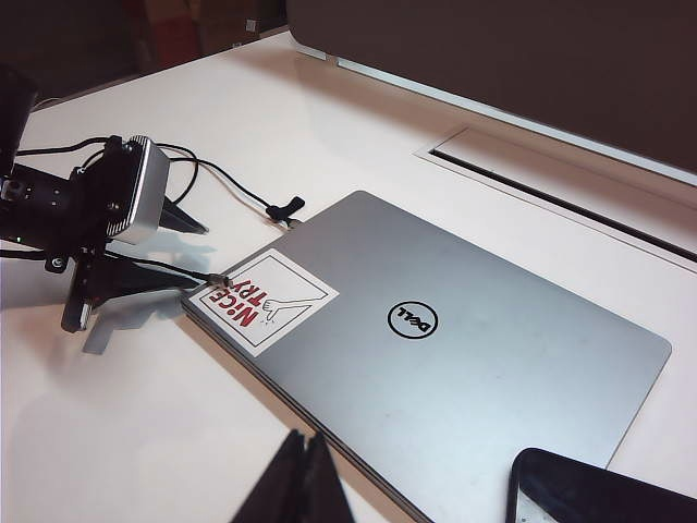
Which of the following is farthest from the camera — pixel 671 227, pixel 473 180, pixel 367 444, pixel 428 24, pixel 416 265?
pixel 428 24

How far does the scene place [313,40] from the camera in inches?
34.49

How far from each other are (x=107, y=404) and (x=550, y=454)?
0.304 m

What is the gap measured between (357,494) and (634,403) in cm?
19.7

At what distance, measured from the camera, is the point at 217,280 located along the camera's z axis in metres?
0.423

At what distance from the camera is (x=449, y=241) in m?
0.472

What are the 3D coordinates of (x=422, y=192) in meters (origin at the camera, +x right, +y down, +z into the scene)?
(0.078, -0.078, 0.574)

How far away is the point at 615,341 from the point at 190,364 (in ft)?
1.080

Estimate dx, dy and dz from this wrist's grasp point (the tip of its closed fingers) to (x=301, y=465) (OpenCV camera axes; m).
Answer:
(-0.002, 0.004, 0.003)

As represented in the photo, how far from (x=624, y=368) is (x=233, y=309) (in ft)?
0.986

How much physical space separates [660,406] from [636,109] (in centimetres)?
36.2

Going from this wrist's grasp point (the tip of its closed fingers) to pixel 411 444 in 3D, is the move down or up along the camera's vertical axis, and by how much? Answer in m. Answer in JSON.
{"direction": "down", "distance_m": 0.081}

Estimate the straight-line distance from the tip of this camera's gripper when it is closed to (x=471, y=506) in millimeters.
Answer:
234

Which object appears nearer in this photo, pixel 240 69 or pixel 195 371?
pixel 195 371

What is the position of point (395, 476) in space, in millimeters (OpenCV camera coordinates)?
(25, 132, 303)

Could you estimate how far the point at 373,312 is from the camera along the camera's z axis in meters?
0.403

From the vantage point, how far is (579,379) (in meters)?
0.354

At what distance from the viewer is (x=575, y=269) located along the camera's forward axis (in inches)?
18.56

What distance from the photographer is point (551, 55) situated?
59.9 centimetres

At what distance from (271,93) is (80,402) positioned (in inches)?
22.34

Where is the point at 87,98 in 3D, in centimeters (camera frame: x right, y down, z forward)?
(-41.7, -25.2, 77.6)

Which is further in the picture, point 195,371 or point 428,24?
point 428,24

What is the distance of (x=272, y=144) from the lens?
2.175ft

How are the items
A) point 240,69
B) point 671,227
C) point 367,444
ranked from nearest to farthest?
point 367,444
point 671,227
point 240,69

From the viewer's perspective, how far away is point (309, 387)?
35.0 cm

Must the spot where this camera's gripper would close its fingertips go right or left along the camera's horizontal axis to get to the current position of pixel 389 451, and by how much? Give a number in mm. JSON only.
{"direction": "right", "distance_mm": 31}

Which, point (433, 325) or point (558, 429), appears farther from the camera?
point (433, 325)
